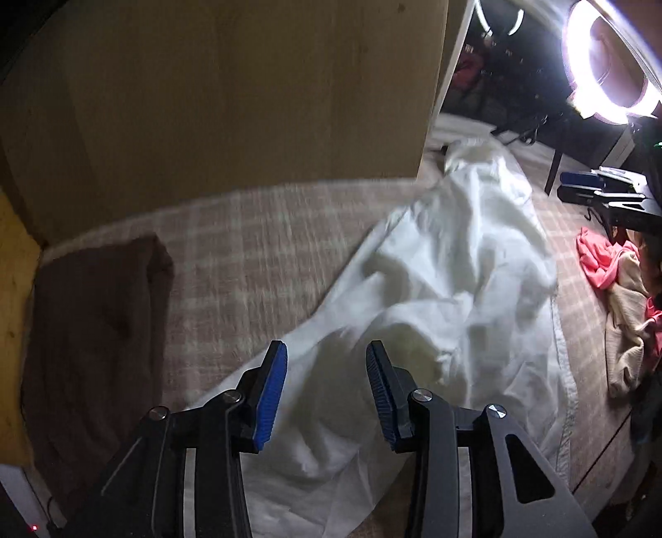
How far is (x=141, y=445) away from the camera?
4.7 centimetres

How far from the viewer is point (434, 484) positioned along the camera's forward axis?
42 millimetres

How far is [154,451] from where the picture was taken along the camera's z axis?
0.155 ft

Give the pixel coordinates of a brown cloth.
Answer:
[95, 315]
